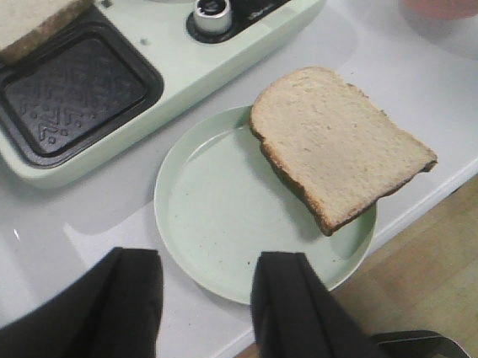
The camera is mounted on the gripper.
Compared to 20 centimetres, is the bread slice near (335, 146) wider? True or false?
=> False
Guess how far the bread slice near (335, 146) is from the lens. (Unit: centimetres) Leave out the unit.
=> 34.3
